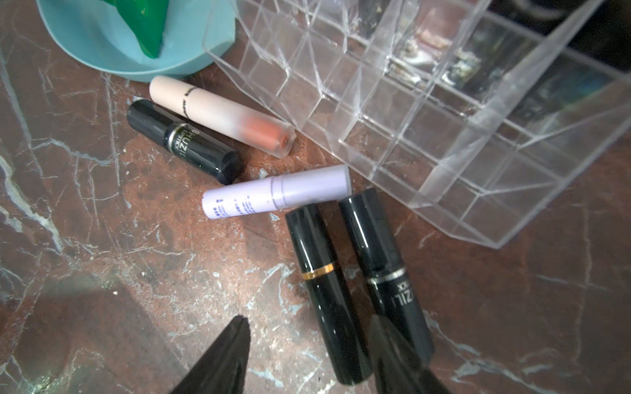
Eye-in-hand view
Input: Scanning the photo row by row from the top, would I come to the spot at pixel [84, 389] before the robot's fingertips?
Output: No.
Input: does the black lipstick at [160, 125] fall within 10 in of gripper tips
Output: yes
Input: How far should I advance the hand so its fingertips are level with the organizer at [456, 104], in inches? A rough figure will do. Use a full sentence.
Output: The approach depth from the fingertips to the organizer at [456, 104] is about 2 in.
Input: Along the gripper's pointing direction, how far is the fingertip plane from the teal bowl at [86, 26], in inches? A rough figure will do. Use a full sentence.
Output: Looking down the gripper's axis, the fingertips are behind the teal bowl at [86, 26] by 5 in.
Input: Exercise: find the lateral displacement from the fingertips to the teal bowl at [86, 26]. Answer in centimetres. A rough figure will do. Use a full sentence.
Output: To line the gripper up with the teal bowl at [86, 26], it needs to move 16 cm left.
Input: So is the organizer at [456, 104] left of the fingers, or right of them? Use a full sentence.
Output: To center on the organizer at [456, 104], the arm must translate right.
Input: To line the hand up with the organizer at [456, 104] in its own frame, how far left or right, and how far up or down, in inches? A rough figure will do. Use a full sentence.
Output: The alignment correction needed for the organizer at [456, 104] in gripper coordinates is 3 in right and 3 in up.
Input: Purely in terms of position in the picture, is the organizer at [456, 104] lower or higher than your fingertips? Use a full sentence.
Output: In the picture, the organizer at [456, 104] appears higher than the fingertips.
